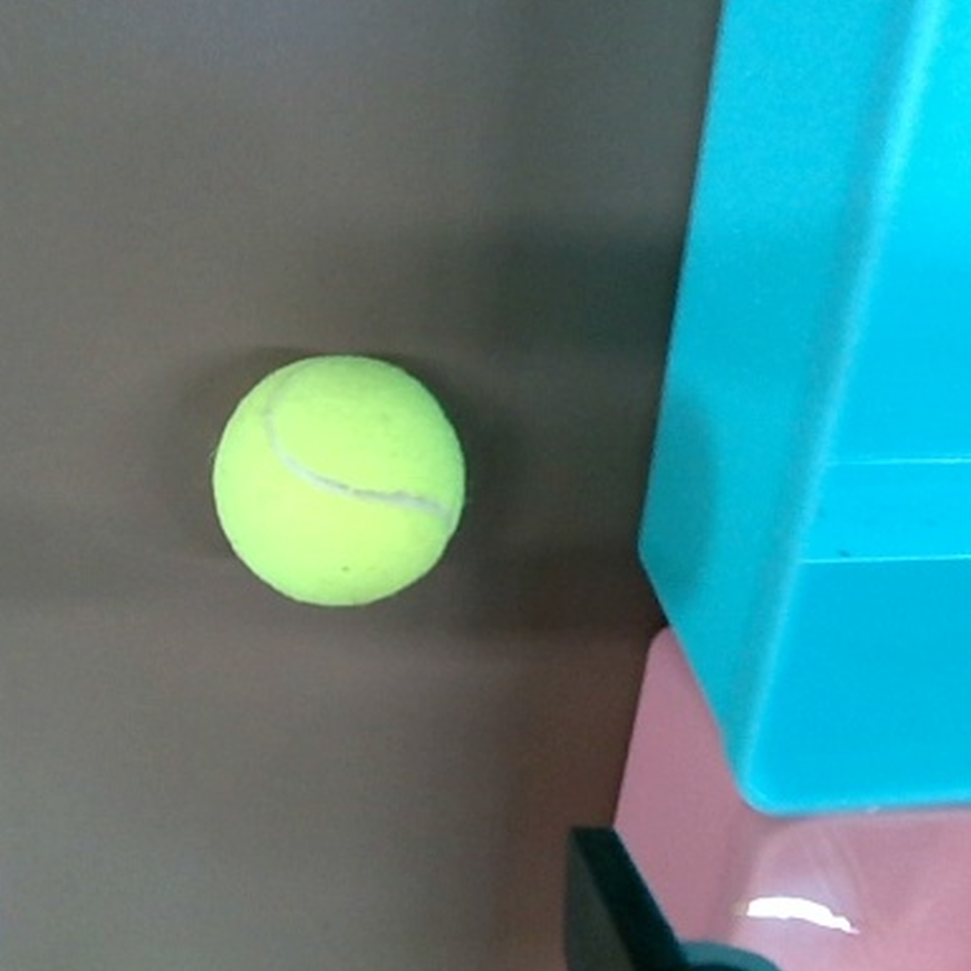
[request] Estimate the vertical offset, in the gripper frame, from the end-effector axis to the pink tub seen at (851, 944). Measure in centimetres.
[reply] down 15.5
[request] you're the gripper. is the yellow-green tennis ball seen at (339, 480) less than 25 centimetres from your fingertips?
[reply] Yes.
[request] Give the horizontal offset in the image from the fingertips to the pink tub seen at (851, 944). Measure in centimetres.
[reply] right 22.1
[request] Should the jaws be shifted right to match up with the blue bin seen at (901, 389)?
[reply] Yes.
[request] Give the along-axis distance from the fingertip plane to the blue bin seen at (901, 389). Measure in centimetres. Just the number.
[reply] 15.1
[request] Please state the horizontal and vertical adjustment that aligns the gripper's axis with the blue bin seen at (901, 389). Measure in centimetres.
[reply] right 18.6, up 7.5
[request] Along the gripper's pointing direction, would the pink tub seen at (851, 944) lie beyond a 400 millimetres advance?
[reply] No.
